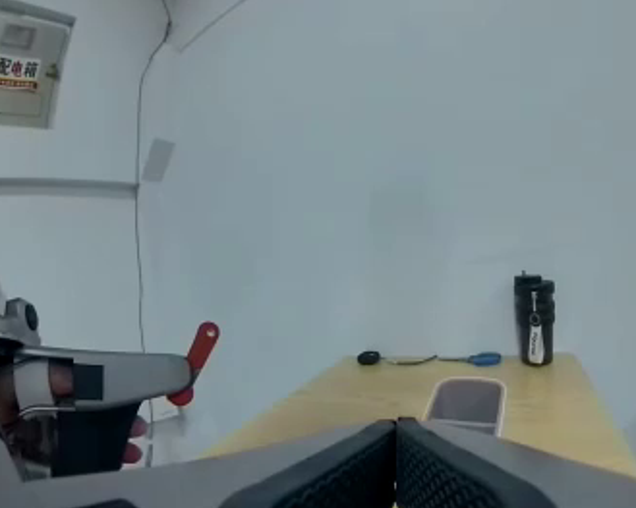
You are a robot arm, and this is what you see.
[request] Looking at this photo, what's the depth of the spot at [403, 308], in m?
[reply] The spot at [403, 308] lies at roughly 0.692 m from the camera.
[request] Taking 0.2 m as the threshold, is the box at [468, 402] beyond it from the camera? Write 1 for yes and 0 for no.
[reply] 1
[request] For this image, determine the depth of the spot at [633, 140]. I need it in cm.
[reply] From the lens, the spot at [633, 140] is about 37.0 cm away.
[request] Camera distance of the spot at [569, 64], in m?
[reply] The spot at [569, 64] appears at a camera distance of 0.437 m.
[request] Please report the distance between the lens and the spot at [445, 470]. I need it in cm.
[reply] In this image, the depth of the spot at [445, 470] is roughly 6.1 cm.
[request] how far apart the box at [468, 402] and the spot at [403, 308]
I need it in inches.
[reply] The vector from the box at [468, 402] to the spot at [403, 308] has a length of 15.1 in.
